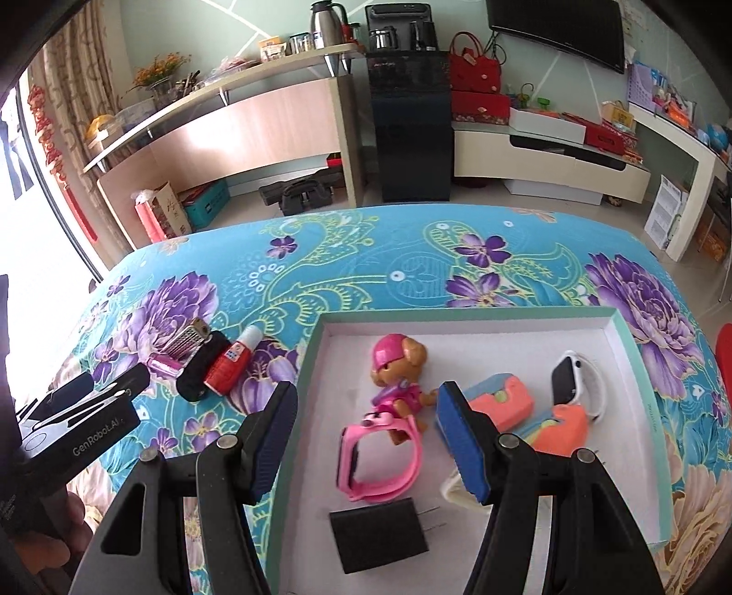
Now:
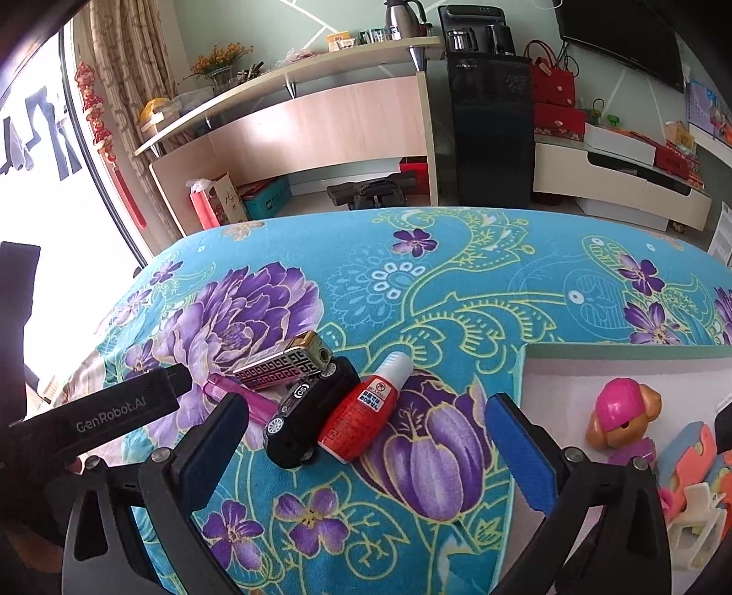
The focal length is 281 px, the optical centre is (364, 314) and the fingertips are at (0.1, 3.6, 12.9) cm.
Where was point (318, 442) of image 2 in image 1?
[205, 384]
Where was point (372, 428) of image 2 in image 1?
[233, 372]
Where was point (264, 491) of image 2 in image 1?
[179, 418]
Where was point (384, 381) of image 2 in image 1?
[240, 343]
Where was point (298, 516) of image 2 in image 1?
[196, 431]
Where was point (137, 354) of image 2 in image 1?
[103, 349]
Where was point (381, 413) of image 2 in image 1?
[238, 362]
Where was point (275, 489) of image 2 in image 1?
[185, 416]
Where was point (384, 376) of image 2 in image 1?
[241, 340]
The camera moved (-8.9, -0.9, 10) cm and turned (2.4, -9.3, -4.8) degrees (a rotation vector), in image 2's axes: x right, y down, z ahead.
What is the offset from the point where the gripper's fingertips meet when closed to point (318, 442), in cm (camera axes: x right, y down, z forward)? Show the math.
Match in image 1: (205, 384)
Lens distortion: too large to triangulate
Depth ≈ 13.9 cm
Right of the camera ≈ -2.5 cm
Down from the camera ≈ 6.9 cm
From the fingertips = (right, down, depth) − fingertips = (-2.5, 6.9, 13.9) − (0.1, 3.6, 12.9) = (-2.6, 3.3, 1.0) cm
If I closed now, would that point be between the fingertips? no
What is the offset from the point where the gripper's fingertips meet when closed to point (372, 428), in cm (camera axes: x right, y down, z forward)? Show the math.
Match in image 1: (233, 372)
Lens distortion: too large to triangulate
Depth ≈ 14.3 cm
Right of the camera ≈ 0.4 cm
Down from the camera ≈ 6.1 cm
From the fingertips = (right, down, depth) − fingertips = (0.4, 6.1, 14.3) − (0.1, 3.6, 12.9) = (0.3, 2.5, 1.4) cm
If I closed now, would that point be between the fingertips? no
